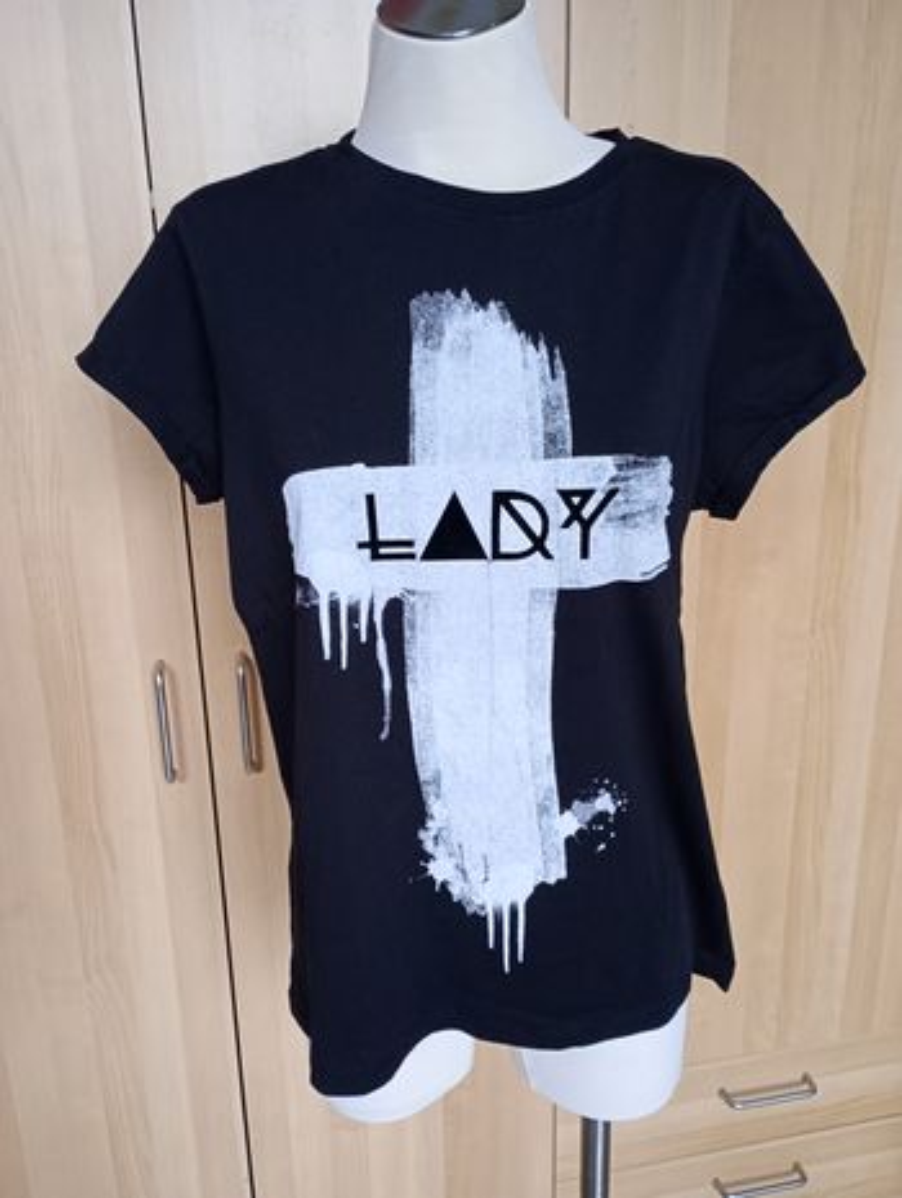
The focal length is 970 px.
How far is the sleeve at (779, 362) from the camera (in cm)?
70.5
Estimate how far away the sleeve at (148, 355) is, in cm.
70.0
